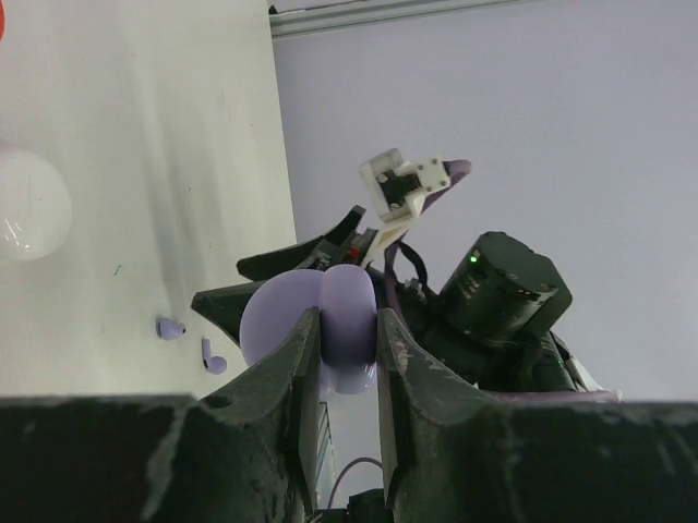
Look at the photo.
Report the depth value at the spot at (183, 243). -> Around 34.3 centimetres.
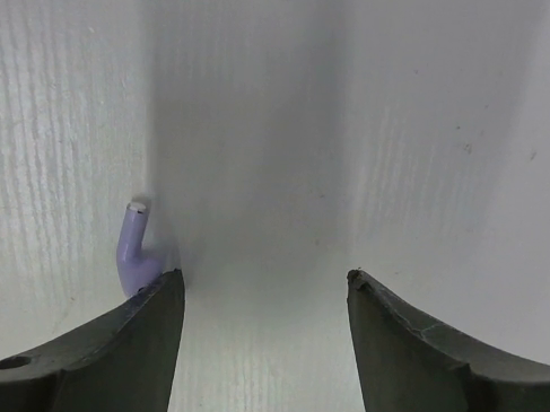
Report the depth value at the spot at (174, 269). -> Around 14.8 centimetres.
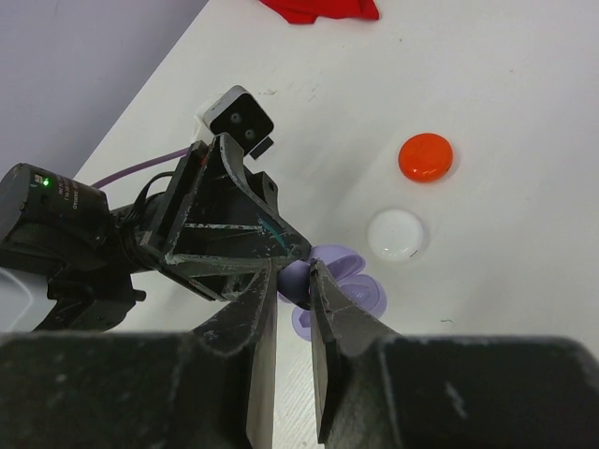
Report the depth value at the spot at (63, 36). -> Around 55.1 centimetres.
